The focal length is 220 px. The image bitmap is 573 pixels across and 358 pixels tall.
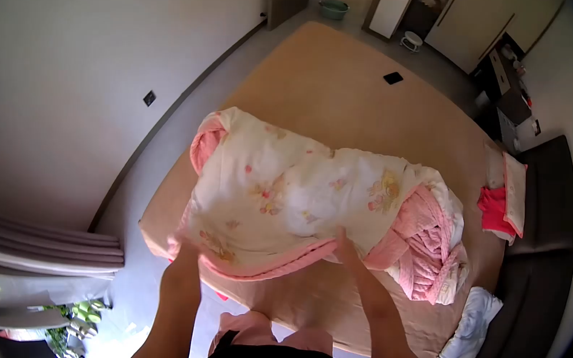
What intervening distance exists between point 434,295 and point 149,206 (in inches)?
55.63

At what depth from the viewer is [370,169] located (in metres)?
0.886

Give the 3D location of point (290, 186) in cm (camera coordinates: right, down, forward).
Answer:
(1.4, 2.8, 86.4)

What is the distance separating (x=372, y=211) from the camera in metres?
0.793

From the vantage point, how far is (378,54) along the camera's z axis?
54.94 inches

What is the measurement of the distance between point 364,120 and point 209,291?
1.376 m

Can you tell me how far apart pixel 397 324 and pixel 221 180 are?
0.733 metres

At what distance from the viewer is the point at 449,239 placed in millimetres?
849

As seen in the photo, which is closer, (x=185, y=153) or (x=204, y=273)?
(x=204, y=273)

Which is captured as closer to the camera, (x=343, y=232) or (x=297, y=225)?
(x=343, y=232)

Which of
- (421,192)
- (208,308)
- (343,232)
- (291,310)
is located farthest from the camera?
(208,308)

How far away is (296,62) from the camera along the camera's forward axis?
111.7 cm

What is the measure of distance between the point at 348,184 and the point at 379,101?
59.2 cm

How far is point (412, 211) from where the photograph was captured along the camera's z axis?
2.885 ft

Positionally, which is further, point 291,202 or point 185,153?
point 185,153

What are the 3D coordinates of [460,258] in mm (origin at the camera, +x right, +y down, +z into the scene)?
(891, 423, 825)

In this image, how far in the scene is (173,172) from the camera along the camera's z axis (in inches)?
36.28

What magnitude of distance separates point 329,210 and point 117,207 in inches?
58.92

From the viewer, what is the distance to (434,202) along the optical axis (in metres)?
0.913

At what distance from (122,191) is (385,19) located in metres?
3.015

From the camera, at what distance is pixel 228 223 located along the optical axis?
83.6 cm

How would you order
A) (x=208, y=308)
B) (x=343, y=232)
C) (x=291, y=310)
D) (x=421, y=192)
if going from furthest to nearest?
(x=208, y=308) > (x=421, y=192) > (x=291, y=310) > (x=343, y=232)

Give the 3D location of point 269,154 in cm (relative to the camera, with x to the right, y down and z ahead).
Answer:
(-6.6, -9.3, 85.8)
